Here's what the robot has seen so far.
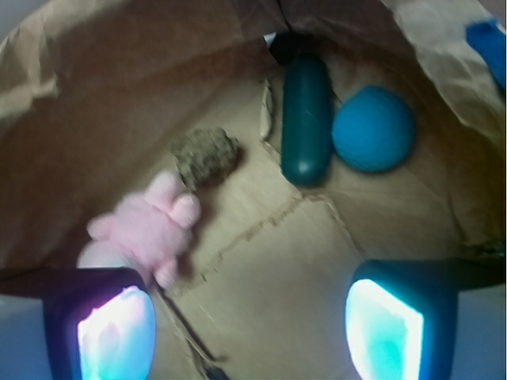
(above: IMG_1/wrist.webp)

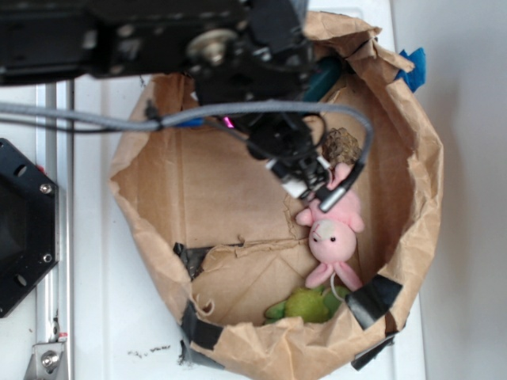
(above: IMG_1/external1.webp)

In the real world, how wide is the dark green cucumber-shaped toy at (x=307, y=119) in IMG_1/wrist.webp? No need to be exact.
1 inch
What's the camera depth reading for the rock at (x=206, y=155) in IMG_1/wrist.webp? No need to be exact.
5 inches
